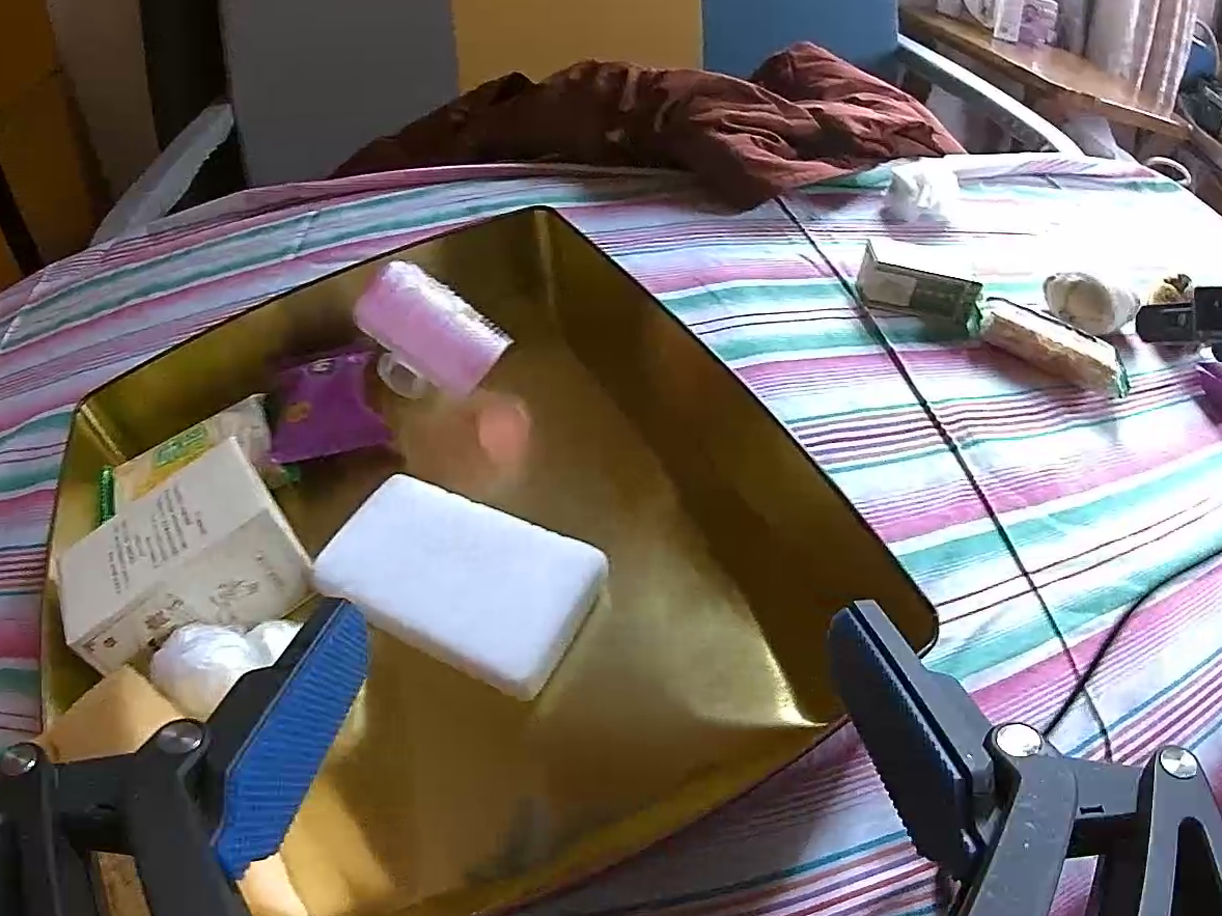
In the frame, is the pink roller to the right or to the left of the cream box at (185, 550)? right
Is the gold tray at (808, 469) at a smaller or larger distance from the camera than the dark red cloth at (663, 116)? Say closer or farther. closer
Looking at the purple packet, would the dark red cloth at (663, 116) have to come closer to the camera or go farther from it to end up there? closer
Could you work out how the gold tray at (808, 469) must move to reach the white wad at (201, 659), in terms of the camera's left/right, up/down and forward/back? left: 19.4 cm, then down: 6.0 cm, then back: 3.3 cm
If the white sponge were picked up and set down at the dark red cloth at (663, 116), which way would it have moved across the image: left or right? right
